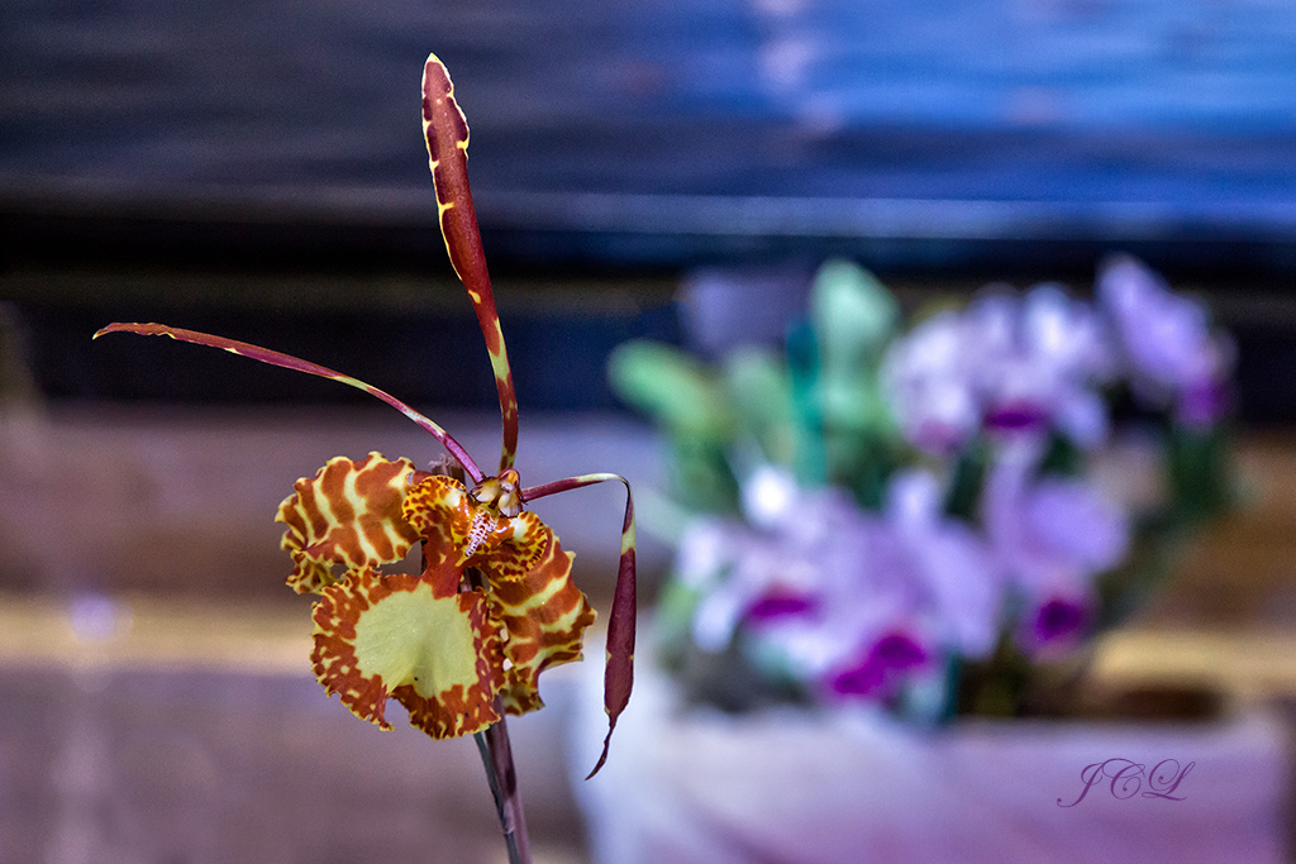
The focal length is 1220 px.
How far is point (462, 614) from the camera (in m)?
0.245
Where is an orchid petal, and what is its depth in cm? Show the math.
Location: (466, 233)
Endpoints: (430, 55), (511, 463)
Apparent size = √((511 − 430)² + (463 − 55)²) = 416 px
True size ≈ 8.2 cm
Distance from the camera = focal length × true size ÷ apparent size = 1220 × 8.2 ÷ 416 = 24.0 cm
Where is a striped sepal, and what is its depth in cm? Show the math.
Location: (308, 370)
Endpoints: (108, 325), (481, 473)
Apparent size = √((481 − 108)² + (473 − 325)²) = 401 px
True size ≈ 7.8 cm
Distance from the camera = focal length × true size ÷ apparent size = 1220 × 7.8 ÷ 401 = 23.7 cm
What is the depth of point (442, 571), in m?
0.248
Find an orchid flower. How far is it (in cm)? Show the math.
Location: (457, 526)
Endpoints: (427, 65), (468, 734)
Apparent size = √((468 − 427)² + (734 − 65)²) = 670 px
True size ≈ 13.7 cm
Distance from the camera = focal length × true size ÷ apparent size = 1220 × 13.7 ÷ 670 = 24.9 cm
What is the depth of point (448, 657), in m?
0.240
